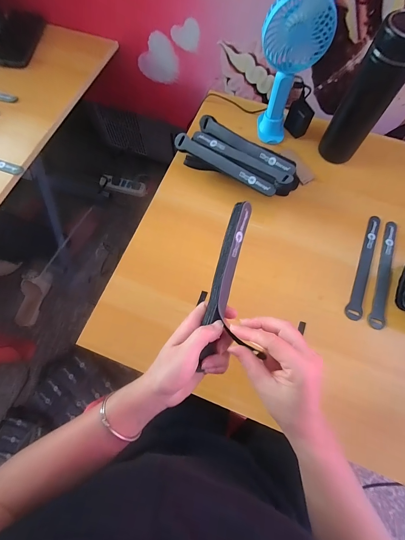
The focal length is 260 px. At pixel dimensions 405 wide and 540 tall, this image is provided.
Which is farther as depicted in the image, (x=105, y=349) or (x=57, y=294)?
(x=57, y=294)

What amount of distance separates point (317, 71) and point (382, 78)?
196 millimetres

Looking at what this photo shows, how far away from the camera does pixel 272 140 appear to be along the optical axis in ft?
1.82

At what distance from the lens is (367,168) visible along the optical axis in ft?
1.75

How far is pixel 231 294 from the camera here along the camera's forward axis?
421 mm

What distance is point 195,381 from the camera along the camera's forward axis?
11.97 inches

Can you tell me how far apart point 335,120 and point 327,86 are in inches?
5.71

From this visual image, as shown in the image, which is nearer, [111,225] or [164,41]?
[164,41]

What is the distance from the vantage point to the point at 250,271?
0.44 m

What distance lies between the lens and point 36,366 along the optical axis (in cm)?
88.0

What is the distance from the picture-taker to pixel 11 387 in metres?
0.87

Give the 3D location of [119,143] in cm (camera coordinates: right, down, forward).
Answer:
(-34.1, -52.2, 107.9)

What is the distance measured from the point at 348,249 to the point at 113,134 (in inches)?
39.60

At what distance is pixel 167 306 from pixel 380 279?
1.192 feet

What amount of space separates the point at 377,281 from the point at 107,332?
45.4 cm

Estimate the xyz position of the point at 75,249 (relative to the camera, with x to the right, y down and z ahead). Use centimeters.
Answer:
(-46.5, -7.6, 95.9)

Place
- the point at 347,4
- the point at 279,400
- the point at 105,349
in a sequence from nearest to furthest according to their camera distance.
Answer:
1. the point at 279,400
2. the point at 105,349
3. the point at 347,4

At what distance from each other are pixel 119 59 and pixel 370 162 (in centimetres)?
74.5

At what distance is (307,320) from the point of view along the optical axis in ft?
1.37

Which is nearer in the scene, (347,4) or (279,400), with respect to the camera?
(279,400)

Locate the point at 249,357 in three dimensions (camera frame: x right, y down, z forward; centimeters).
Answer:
(4.7, 8.8, 26.3)

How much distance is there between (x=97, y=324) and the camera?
418 millimetres

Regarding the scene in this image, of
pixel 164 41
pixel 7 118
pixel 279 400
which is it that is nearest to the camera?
pixel 279 400
